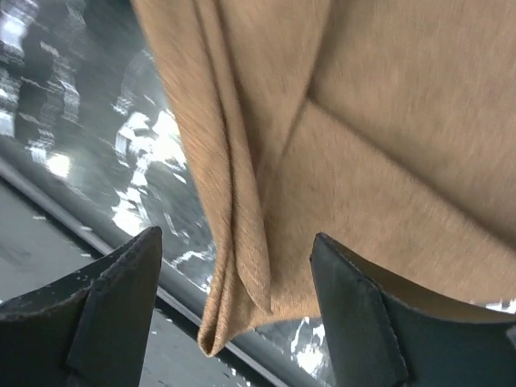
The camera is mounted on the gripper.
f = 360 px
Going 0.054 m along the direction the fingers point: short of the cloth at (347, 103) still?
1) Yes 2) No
1) Yes
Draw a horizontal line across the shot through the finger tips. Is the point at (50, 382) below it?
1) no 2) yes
2) yes
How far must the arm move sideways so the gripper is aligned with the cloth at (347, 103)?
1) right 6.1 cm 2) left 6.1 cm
1) right 6.1 cm
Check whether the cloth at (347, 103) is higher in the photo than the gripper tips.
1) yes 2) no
1) yes
